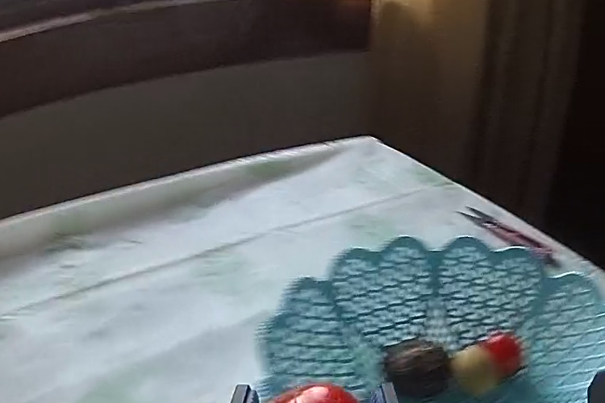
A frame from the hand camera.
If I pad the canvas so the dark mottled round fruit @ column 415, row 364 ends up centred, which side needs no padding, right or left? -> Left.
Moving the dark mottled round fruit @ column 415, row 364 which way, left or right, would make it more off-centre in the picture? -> Right.
